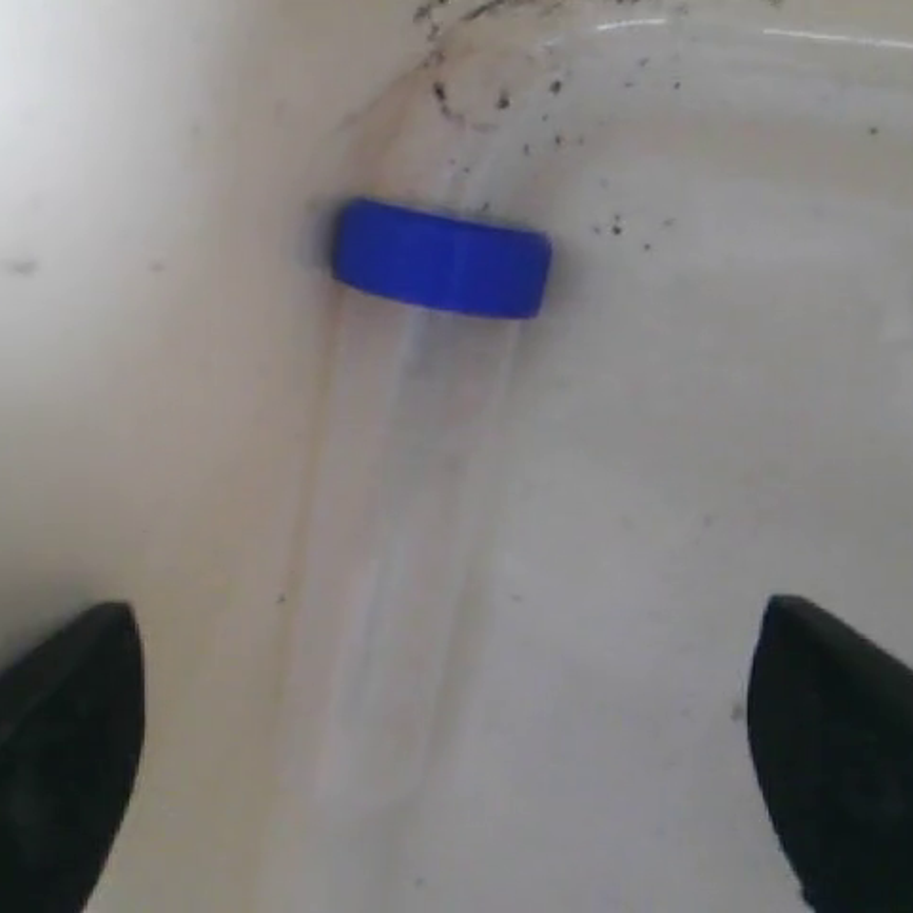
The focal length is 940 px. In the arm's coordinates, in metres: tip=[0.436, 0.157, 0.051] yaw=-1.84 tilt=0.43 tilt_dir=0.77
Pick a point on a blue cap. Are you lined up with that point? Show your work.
Blue cap: pixel (440, 259)
Going straight down, the gripper lands at: (536, 573)
Error right in the picture ≈ -0.009 m
Error up in the picture ≈ 0.051 m
Picture right, in the arm's axes = (cos(yaw), sin(yaw)) = (cos(-1.84), sin(-1.84)) = (-0.266, -0.964)
Picture up, in the arm's axes = (-sin(yaw), cos(yaw)) = (0.964, -0.266)
Move = error right × picture right + error up × picture up = -0.009 × (-0.266, -0.964) + 0.051 × (0.964, -0.266) = (0.052, -0.005) m
Goal = tip + move = (0.436, 0.157) + (0.052, -0.005) = (0.488, 0.152) m
Length of the move = √(0.052² + (-0.005)²) = 0.052 m
Lined up (within 0.02 m)? 0.052 ≥ 0.02, so no
